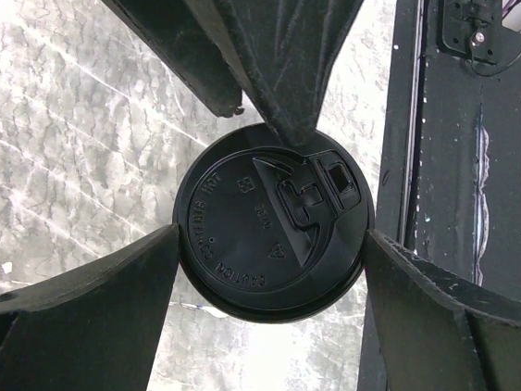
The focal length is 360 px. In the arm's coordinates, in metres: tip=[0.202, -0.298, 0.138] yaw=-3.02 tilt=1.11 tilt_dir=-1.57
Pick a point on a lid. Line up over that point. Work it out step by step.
Lid: pixel (273, 217)
Going straight down, the gripper lands at: (271, 237)
Offset right in the image ≈ 0.000 m
Offset up in the image ≈ 0.008 m
Image right, in the arm's axes = (cos(yaw), sin(yaw)) = (cos(-3.02), sin(-3.02)) = (-0.993, -0.121)
Image up, in the arm's axes = (-sin(yaw), cos(yaw)) = (0.121, -0.993)
Move = offset right * image right + offset up * image up = 0.000 * (-0.993, -0.121) + 0.008 * (0.121, -0.993) = (0.001, -0.008) m
Goal = tip + move = (0.202, -0.298) + (0.001, -0.008) = (0.203, -0.306) m
Distance to move = sqrt(0.001^2 + (-0.008)^2) = 0.008 m
Lined up to begin with (within 0.02 m)? 0.008 < 0.02, so yes
